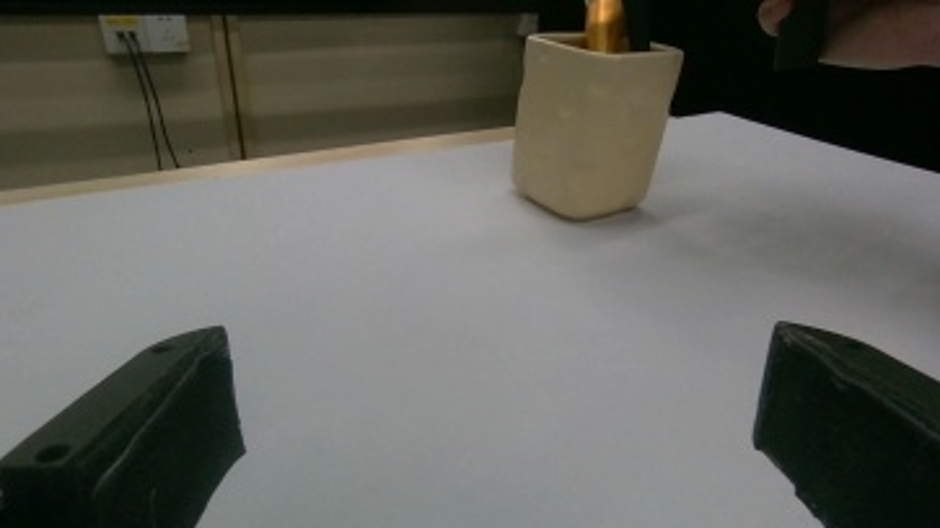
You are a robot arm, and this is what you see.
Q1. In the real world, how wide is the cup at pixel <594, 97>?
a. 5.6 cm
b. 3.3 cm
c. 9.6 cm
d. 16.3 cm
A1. c.

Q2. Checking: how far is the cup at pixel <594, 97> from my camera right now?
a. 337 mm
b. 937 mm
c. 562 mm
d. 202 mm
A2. a.

